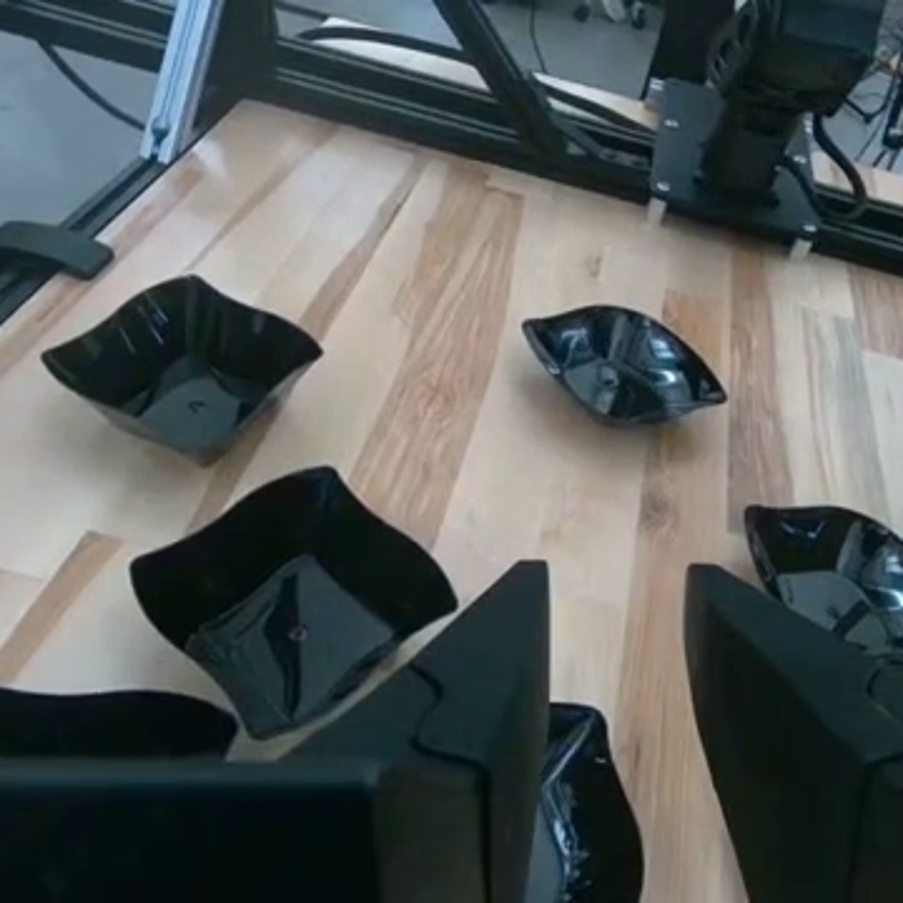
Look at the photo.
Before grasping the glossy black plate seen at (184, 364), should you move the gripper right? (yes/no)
No
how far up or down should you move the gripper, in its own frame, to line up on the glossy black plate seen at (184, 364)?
40 mm down
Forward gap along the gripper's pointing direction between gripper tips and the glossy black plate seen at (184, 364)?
282 mm
